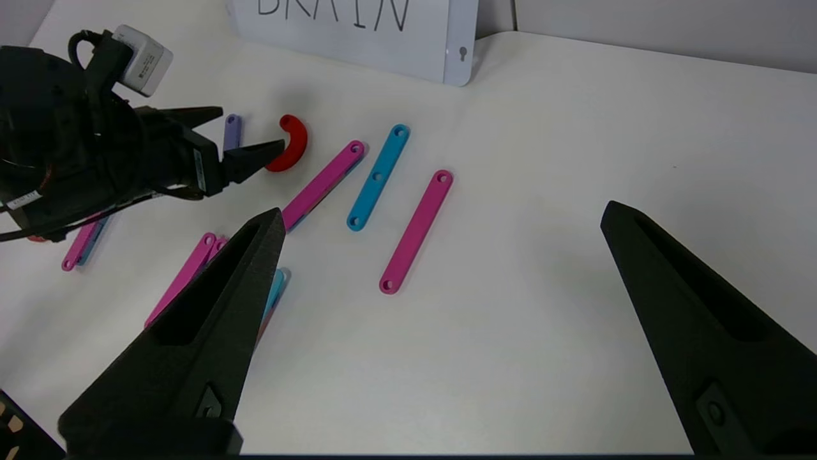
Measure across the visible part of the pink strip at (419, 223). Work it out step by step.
True size ≈ 13.1 cm
Endpoints: (385, 293), (447, 170)
Apparent size = √((447 - 385)² + (293 - 170)²) = 138 px
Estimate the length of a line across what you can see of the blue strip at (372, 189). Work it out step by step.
True size ≈ 12.0 cm
Endpoints: (352, 230), (404, 125)
Apparent size = √((404 - 352)² + (230 - 125)²) = 117 px
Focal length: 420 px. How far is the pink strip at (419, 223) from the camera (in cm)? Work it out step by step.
Distance from the camera = focal length × true size / apparent size = 420 × 13.1 / 138 = 39.9 cm
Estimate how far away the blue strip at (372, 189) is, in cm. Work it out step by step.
Distance from the camera = focal length × true size / apparent size = 420 × 12.0 / 117 = 43.1 cm
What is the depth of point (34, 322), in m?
0.529
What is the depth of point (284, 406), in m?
0.392
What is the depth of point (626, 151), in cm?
35.7
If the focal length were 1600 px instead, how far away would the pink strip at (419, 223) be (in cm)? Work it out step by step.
Distance from the camera = focal length × true size / apparent size = 1600 × 13.1 / 138 = 151.9 cm
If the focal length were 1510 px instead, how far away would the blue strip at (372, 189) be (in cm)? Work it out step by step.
Distance from the camera = focal length × true size / apparent size = 1510 × 12.0 / 117 = 154.9 cm
